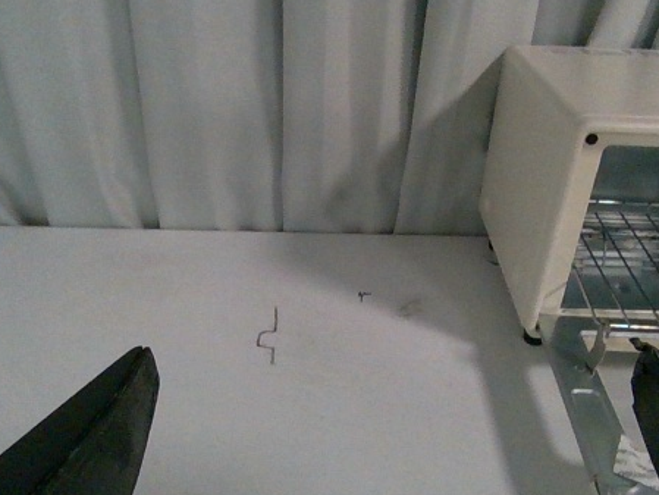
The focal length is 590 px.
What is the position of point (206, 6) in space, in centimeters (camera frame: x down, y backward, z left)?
(-20.3, -48.5, 10.4)

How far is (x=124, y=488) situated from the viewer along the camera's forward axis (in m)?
0.089

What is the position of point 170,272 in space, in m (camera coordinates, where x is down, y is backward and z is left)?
(0.024, -0.566, 0.153)

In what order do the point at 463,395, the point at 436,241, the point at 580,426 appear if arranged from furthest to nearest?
the point at 436,241, the point at 463,395, the point at 580,426

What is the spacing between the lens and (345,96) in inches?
20.90

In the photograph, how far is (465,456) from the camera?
15.68 inches

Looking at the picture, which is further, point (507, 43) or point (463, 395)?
point (507, 43)

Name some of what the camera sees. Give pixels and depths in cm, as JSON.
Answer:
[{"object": "oven", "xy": [565, 162], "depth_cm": 38.6}]

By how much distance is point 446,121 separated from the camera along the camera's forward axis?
547 millimetres

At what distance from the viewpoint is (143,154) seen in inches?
22.75

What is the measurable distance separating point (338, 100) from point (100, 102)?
0.220 meters

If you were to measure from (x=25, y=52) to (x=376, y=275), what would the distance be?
0.374 metres

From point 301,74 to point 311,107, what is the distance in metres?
0.034

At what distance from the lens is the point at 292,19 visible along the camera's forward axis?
0.487 meters

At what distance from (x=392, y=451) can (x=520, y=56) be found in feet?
1.092

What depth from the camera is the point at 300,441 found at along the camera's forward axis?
0.408m

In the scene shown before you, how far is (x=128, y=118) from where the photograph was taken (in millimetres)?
554
